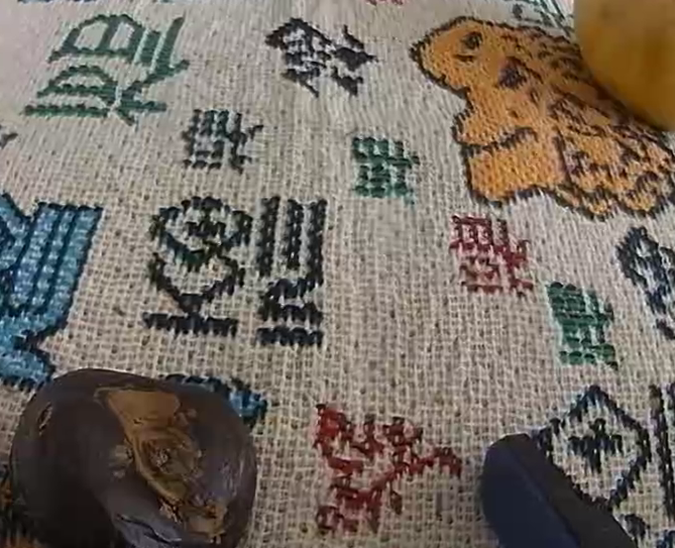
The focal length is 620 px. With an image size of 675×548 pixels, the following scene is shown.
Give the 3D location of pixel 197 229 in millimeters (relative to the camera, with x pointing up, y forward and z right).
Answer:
(10, 142, -32)

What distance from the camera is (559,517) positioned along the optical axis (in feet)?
0.280

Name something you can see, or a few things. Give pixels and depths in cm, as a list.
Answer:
- tablecloth (238, 167): 15.4 cm

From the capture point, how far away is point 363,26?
19.8 cm

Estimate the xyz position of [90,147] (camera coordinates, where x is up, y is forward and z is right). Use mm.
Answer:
(34, 153, -64)

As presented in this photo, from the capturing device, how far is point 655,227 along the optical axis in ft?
0.538

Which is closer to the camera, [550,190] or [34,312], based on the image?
[34,312]

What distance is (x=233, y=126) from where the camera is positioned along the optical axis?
163 mm

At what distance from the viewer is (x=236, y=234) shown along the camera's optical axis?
14.2 centimetres

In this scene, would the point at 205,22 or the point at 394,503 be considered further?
the point at 205,22

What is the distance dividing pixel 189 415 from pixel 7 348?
53 mm

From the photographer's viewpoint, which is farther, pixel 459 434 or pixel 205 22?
pixel 205 22

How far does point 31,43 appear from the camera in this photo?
177mm

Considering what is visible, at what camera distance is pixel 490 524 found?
10.8cm

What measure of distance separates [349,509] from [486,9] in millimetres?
186

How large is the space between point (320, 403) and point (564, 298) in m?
0.066

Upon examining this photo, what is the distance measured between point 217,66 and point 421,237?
0.082 metres

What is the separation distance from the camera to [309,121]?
0.166 meters
